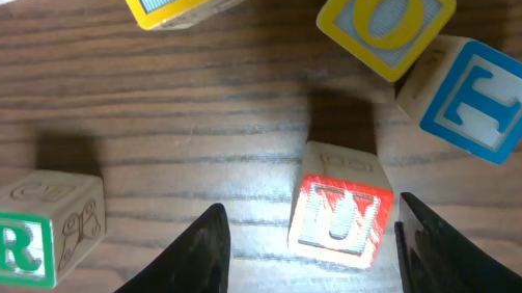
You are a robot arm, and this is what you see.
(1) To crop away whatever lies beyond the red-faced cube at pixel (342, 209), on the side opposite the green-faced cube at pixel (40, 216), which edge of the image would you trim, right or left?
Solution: right
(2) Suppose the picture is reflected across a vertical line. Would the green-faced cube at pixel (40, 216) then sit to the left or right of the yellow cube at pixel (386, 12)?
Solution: right
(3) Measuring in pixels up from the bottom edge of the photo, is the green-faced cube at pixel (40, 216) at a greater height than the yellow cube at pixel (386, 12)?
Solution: no
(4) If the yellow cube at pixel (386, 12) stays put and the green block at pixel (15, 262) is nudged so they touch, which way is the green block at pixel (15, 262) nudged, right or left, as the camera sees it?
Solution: right
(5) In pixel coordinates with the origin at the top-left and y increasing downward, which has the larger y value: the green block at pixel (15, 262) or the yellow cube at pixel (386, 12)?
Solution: the green block
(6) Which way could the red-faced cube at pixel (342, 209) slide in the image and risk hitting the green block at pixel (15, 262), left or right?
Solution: left
